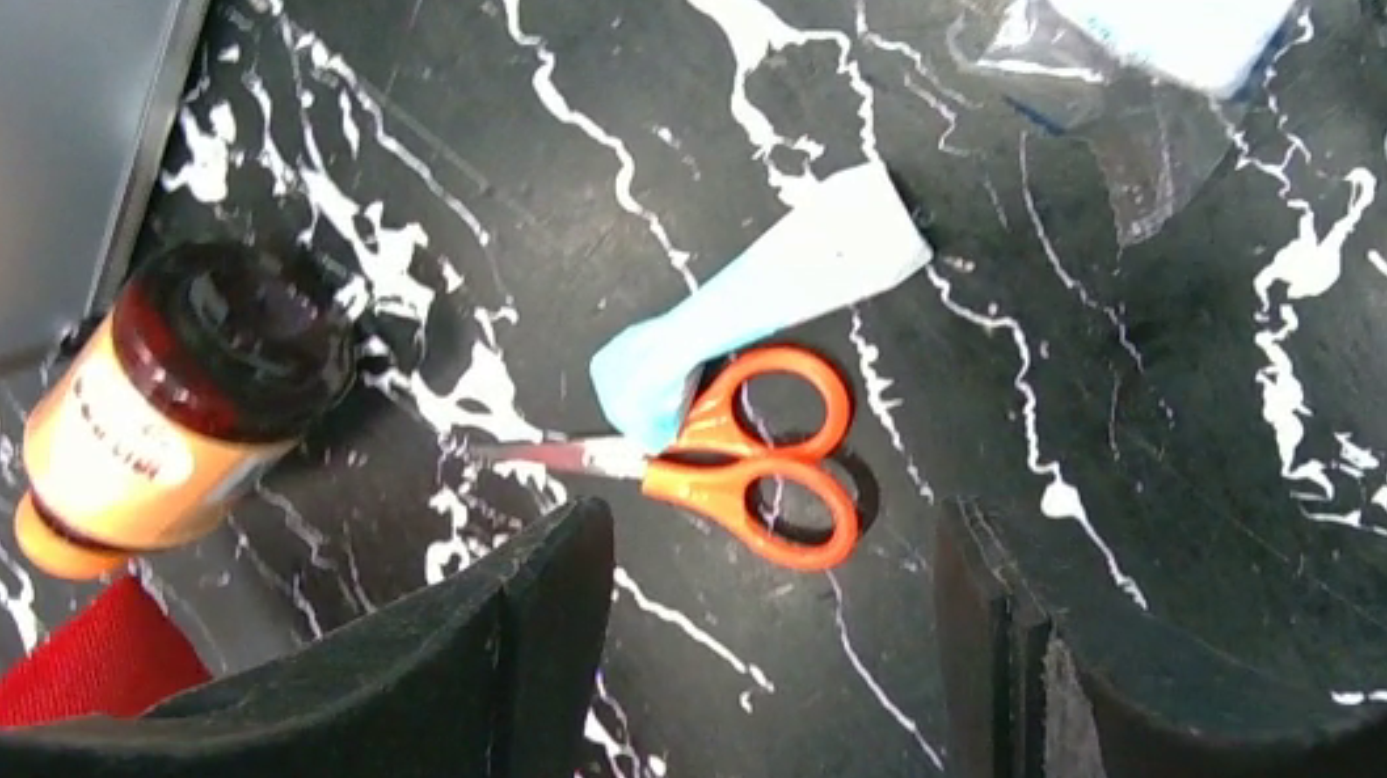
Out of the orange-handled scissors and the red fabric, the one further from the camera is the red fabric.
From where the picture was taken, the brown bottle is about 199 millimetres away.
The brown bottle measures 40 millimetres across.
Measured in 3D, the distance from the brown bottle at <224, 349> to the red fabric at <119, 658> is 91 millimetres.
